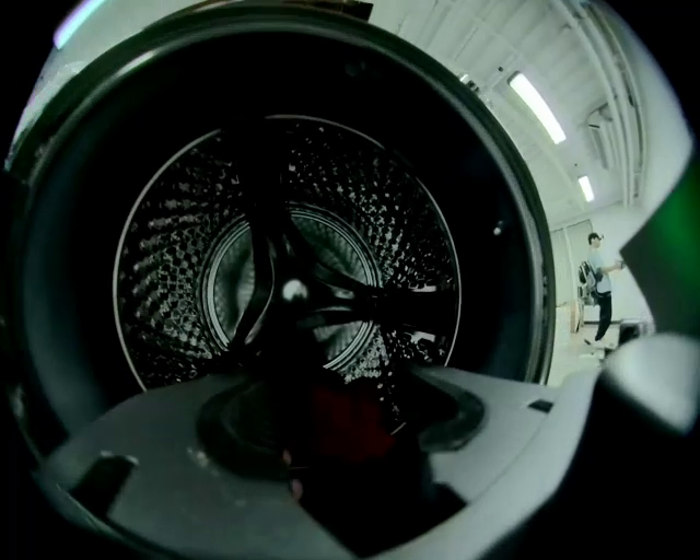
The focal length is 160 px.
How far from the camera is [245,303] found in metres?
0.397

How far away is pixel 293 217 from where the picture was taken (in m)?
0.467

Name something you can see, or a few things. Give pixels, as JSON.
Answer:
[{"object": "red garment", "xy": [339, 421]}, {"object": "drum", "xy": [175, 273]}]

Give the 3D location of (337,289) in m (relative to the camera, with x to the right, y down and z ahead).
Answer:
(-0.034, 0.030, 0.514)

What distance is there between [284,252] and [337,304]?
0.224m

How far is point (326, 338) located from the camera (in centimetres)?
46.4

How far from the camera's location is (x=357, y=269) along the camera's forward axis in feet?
1.704

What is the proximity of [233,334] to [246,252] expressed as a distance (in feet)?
0.742

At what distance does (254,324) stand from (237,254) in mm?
196

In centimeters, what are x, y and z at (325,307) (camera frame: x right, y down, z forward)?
(-6.9, 8.5, 49.0)

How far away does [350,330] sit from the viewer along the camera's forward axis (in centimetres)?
48.9

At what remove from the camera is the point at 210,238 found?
340 mm

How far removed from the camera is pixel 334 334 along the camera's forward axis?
0.473 m

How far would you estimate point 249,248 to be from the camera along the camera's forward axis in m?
0.410

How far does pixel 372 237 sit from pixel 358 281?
14.5 centimetres
